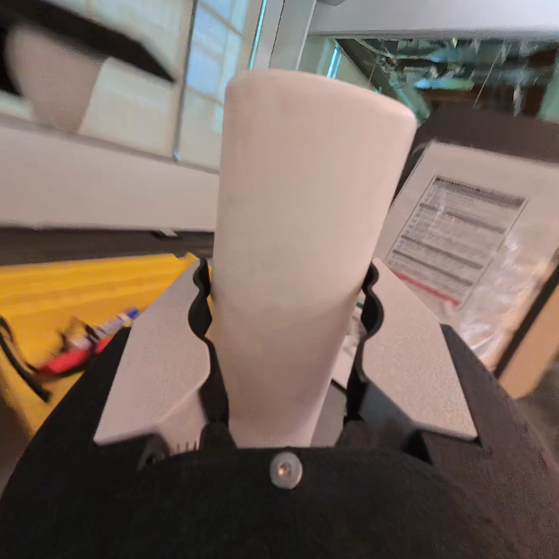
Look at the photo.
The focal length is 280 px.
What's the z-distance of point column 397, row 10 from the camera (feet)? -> 7.8 feet
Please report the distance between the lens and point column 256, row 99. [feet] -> 0.3 feet
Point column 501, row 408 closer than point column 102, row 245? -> yes
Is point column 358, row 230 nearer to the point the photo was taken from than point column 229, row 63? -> yes
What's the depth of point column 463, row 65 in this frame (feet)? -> 10.8 feet
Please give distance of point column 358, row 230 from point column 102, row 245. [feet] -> 9.2 feet
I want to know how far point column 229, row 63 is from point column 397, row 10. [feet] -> 5.4 feet
